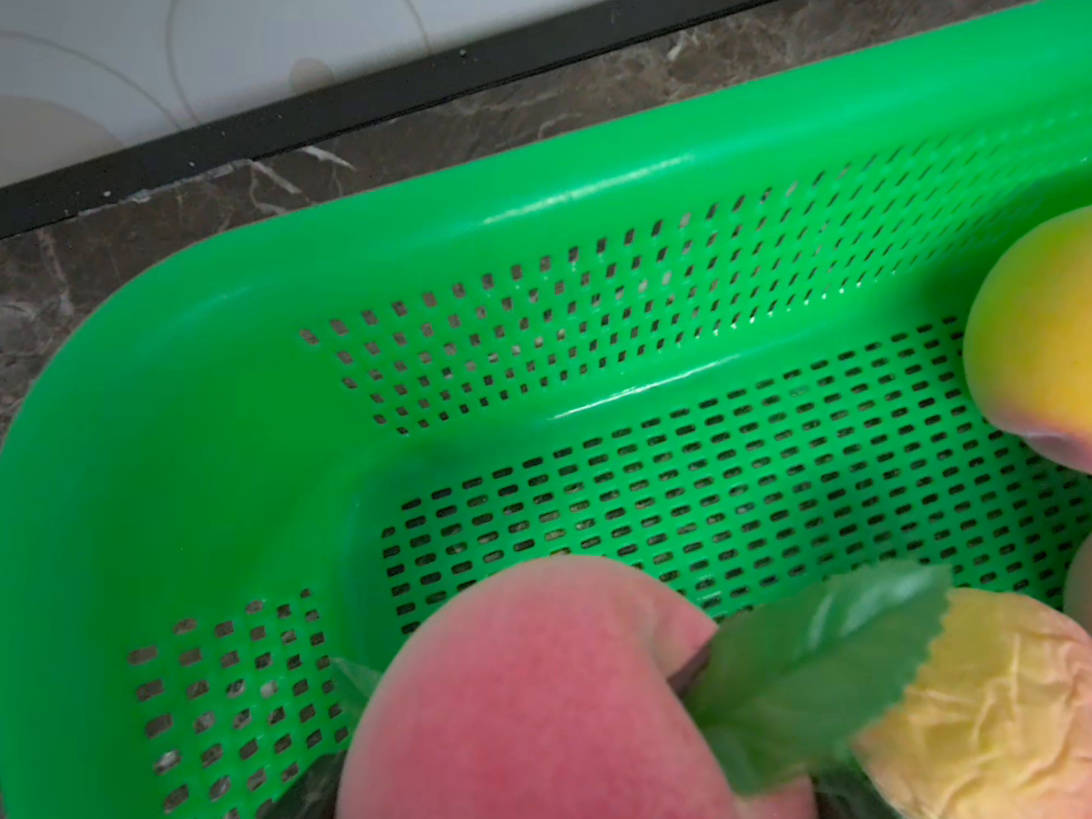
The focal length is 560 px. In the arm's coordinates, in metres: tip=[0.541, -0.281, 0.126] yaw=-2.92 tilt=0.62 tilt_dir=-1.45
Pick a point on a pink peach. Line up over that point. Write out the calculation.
Pink peach: pixel (541, 760)
Spot straight below the gripper: (576, 778)
Gap right in the image ≈ -0.006 m
Gap up in the image ≈ 0.013 m
Image right, in the arm's axes = (cos(yaw), sin(yaw)) = (cos(-2.92), sin(-2.92)) = (-0.976, -0.220)
Image up, in the arm's axes = (-sin(yaw), cos(yaw)) = (0.220, -0.976)
Move = gap right · image right + gap up · image up = -0.006 · (-0.976, -0.220) + 0.013 · (0.220, -0.976) = (0.009, -0.011) m
Target = tip + move = (0.541, -0.281) + (0.009, -0.011) = (0.550, -0.292) m
Length of the move = √(0.009² + (-0.011)²) = 0.014 m
Lined up already (within 0.02 m)? 0.014 < 0.02, so yes
